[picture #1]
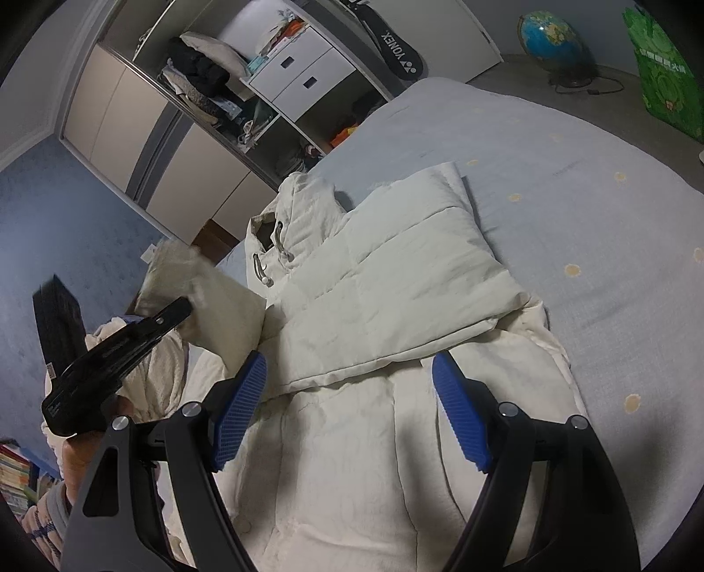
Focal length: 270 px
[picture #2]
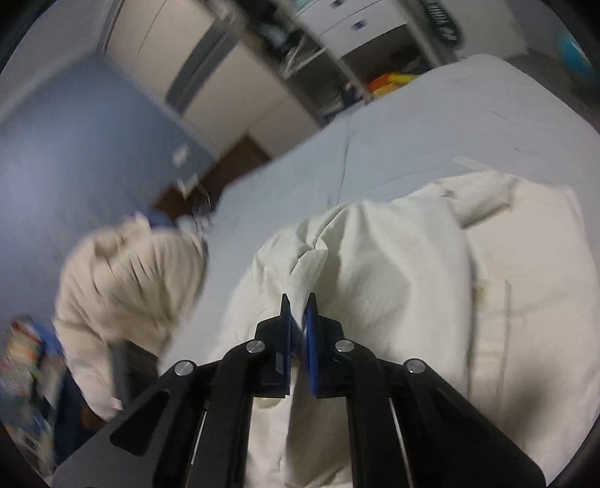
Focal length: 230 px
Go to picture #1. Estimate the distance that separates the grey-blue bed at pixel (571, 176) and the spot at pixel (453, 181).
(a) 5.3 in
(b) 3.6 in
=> (a) 5.3 in
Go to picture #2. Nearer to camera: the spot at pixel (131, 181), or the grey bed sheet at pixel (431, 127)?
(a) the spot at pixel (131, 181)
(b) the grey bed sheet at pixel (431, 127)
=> (b) the grey bed sheet at pixel (431, 127)
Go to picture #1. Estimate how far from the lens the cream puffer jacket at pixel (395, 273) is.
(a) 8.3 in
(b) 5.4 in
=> (a) 8.3 in
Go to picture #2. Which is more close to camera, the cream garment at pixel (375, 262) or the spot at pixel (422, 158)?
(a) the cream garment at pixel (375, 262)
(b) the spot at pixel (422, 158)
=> (a) the cream garment at pixel (375, 262)
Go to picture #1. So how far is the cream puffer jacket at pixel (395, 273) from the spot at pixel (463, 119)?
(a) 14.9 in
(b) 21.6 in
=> (a) 14.9 in
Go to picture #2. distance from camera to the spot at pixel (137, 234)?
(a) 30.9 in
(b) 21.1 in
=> (a) 30.9 in
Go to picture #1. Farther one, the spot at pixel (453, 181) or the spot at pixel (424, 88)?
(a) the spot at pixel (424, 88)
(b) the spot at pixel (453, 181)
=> (a) the spot at pixel (424, 88)
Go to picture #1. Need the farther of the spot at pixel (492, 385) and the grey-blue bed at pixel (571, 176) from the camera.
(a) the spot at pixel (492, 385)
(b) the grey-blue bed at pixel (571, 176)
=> (b) the grey-blue bed at pixel (571, 176)
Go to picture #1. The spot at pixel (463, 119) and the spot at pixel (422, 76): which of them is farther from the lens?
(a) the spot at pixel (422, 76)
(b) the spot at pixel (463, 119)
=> (a) the spot at pixel (422, 76)
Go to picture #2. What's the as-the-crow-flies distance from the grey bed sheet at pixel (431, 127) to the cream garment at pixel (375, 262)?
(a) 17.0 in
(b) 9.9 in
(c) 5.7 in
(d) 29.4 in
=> (a) 17.0 in
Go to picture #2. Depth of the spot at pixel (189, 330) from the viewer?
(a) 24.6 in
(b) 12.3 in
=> (a) 24.6 in
